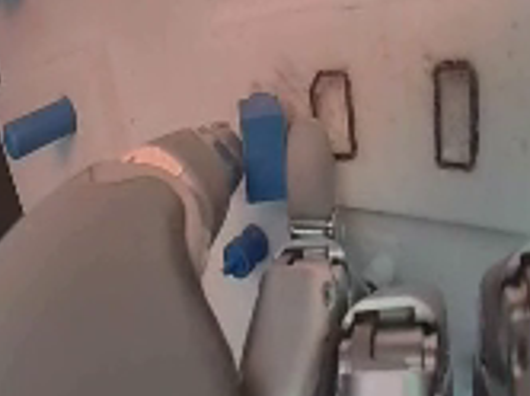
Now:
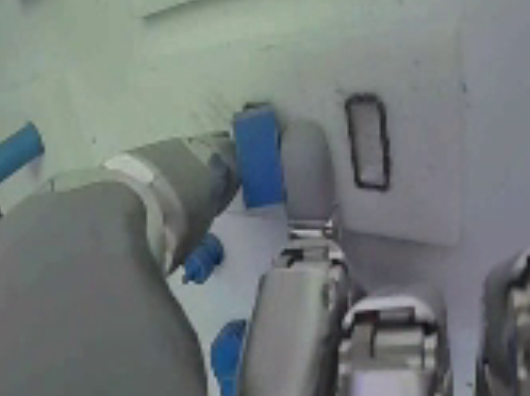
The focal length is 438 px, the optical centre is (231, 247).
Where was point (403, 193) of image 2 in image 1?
[489, 173]
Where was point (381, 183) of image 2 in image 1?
[466, 162]
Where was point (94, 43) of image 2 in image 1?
[147, 10]
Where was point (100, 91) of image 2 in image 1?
[148, 64]
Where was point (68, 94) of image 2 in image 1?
[111, 68]
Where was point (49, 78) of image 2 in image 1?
[92, 49]
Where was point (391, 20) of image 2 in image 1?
out of view
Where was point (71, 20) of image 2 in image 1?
out of view
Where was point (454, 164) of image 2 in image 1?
out of view
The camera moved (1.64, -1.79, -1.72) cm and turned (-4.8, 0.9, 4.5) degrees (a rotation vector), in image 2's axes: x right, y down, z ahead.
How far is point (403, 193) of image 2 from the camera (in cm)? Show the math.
Match in image 1: (489, 173)
Lens distortion: too large to triangulate
Estimated depth ~ 12.5 cm
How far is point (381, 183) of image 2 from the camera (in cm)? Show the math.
Match in image 1: (466, 162)
Lens distortion: too large to triangulate
Estimated depth ~ 12.8 cm
